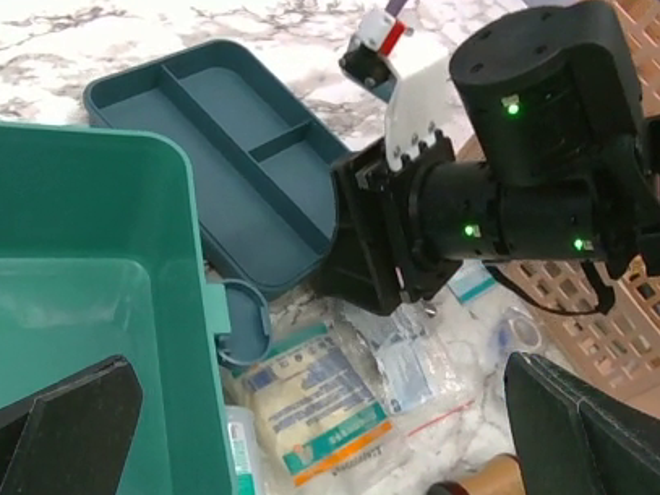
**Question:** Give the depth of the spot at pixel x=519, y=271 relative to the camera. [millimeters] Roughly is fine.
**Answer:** 550 millimeters

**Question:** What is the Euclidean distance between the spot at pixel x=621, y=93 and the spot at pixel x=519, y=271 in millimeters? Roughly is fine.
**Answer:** 314 millimeters

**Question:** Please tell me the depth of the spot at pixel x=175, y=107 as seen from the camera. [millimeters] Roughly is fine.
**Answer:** 530 millimeters

